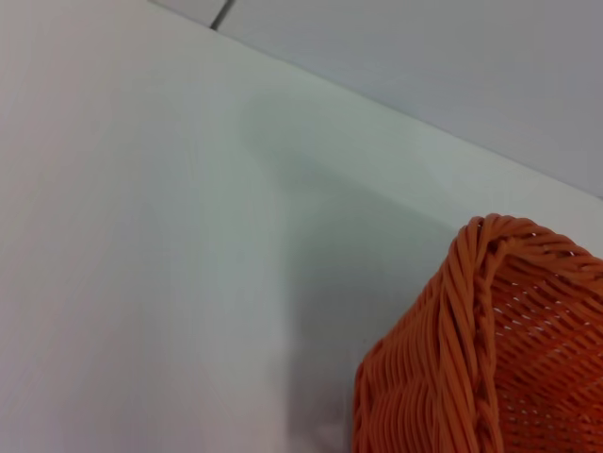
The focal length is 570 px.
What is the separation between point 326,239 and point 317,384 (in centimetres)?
8.7

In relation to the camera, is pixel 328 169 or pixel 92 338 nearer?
pixel 92 338

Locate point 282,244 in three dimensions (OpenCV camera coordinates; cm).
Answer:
(-0.7, 0.9, 31.7)

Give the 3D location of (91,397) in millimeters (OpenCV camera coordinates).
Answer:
(-82, 68, 234)

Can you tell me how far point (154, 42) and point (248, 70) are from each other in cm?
6.1

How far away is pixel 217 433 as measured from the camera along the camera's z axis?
249 mm

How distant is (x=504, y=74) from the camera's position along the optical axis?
394 millimetres

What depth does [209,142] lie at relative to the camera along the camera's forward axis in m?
0.328

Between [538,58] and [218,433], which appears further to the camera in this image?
[538,58]

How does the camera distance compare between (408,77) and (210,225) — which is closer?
(210,225)

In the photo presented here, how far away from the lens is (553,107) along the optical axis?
0.419 meters

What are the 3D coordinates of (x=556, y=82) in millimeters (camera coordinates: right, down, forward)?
(179, -100, 398)

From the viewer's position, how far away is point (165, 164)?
306 mm

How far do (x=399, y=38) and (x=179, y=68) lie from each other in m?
0.142

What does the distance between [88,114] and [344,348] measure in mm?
180

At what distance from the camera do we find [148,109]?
0.318 m

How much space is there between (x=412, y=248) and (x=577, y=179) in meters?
0.218

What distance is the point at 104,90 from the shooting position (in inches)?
12.19

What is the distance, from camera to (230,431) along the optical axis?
25.2 cm

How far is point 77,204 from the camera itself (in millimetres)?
272

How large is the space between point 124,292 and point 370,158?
0.198m
